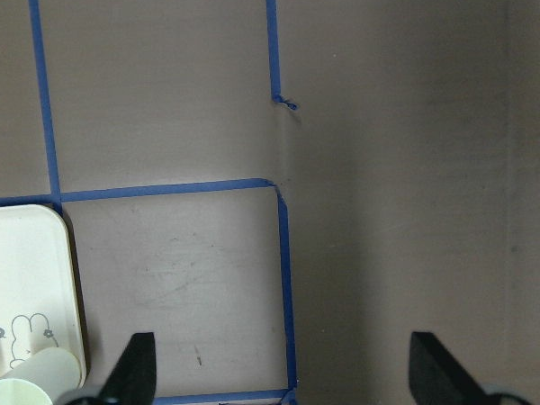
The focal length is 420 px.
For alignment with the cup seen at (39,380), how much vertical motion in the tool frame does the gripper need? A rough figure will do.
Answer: down by 0.15 m
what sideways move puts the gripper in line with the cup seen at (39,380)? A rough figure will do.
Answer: left by 0.22 m
